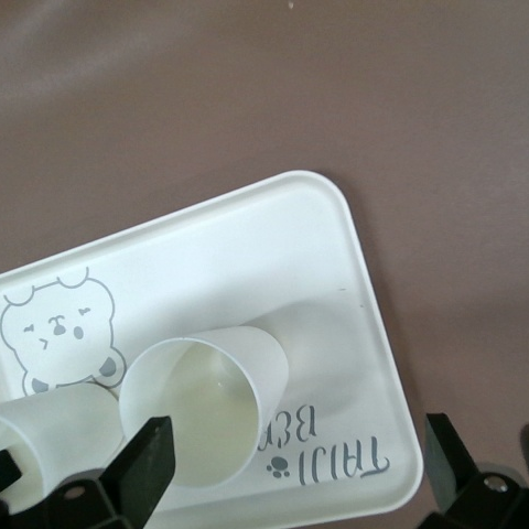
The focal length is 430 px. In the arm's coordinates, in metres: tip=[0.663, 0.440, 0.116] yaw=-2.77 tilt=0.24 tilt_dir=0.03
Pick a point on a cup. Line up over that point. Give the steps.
Cup: pixel (217, 380)
Where the gripper would land: (348, 352)
Gap right in the picture ≈ -0.090 m
Gap up in the picture ≈ -0.021 m
Picture right, in the arm's axes = (cos(yaw), sin(yaw)) = (cos(-2.77), sin(-2.77)) = (-0.932, -0.363)
Picture up, in the arm's axes = (-sin(yaw), cos(yaw)) = (0.363, -0.932)
Move = gap right · picture right + gap up · picture up = -0.090 · (-0.932, -0.363) + (-0.021) · (0.363, -0.932) = (0.076, 0.052) m
Target = tip + move = (0.663, 0.440) + (0.076, 0.052) = (0.739, 0.492) m
Length of the move = √(0.076² + 0.052²) = 0.092 m
Lined up already (within 0.02 m)? 0.092 ≥ 0.02, so no
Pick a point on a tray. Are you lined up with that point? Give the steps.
Tray: pixel (266, 256)
Where the gripper would land: (348, 352)
Gap right in the picture ≈ -0.054 m
Gap up in the picture ≈ 0.063 m
Picture right, in the arm's axes = (cos(yaw), sin(yaw)) = (cos(-2.77), sin(-2.77)) = (-0.932, -0.363)
Picture up, in the arm's axes = (-sin(yaw), cos(yaw)) = (0.363, -0.932)
Move = gap right · picture right + gap up · picture up = -0.054 · (-0.932, -0.363) + 0.063 · (0.363, -0.932) = (0.073, -0.039) m
Target = tip + move = (0.663, 0.440) + (0.073, -0.039) = (0.736, 0.401) m
Length of the move = √(0.073² + (-0.039)²) = 0.083 m
Lined up (within 0.02 m)? 0.083 ≥ 0.02, so no
